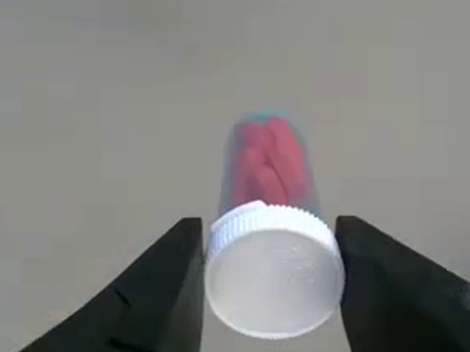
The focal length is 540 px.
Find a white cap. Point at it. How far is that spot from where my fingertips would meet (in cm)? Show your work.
Where the fingertips would meet: pixel (278, 250), depth ≈ 10.9 cm
White cap: pixel (273, 268), depth ≈ 9.5 cm
Ahead = object depth - fingertip depth = 9.5 - 10.9 = -1.4 cm
Right of the fingertips ≈ -0.2 cm
Down from the fingertips ≈ 0.1 cm
Straight-line distance = √(ahead² + right² + down²) = √((-1.4)² + (-0.2)² + 0.1²) = 1.4 cm
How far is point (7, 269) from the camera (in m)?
0.217
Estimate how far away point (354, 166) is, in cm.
21.6
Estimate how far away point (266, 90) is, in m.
0.198
